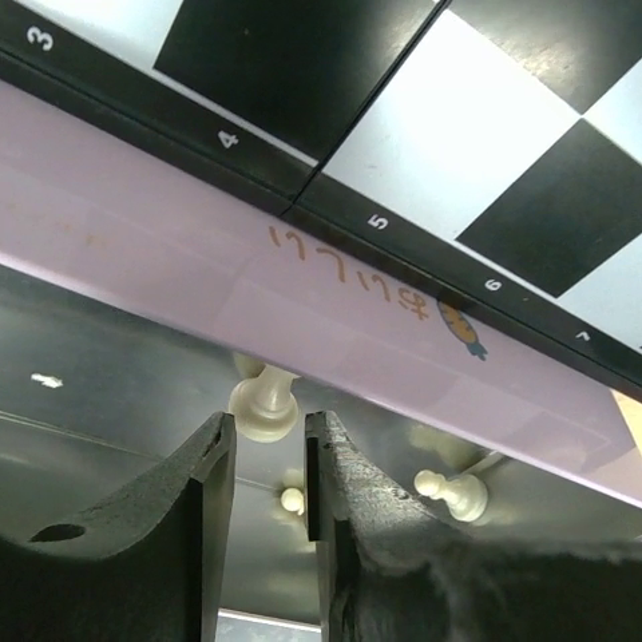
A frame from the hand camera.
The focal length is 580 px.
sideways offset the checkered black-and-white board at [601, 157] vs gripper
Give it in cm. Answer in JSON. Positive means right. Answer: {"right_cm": 6.1}
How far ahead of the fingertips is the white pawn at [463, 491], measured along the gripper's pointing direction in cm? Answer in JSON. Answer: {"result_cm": 0.8}
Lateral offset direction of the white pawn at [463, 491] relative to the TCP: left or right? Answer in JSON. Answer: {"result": "right"}
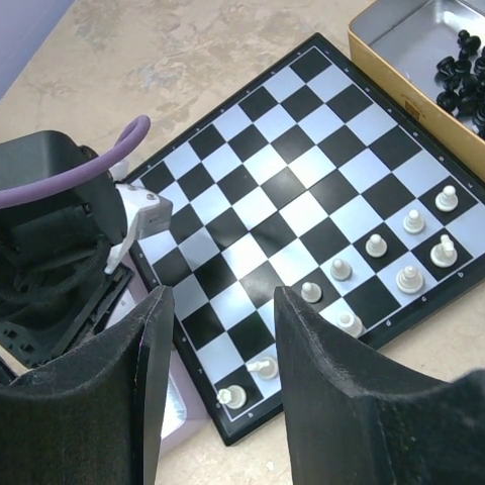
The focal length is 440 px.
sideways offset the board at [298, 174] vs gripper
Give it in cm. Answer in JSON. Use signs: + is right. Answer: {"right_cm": 6.5}
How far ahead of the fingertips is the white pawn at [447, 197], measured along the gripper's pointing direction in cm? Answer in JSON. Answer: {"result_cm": 15.2}
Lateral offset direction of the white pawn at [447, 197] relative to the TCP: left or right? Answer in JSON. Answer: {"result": "right"}
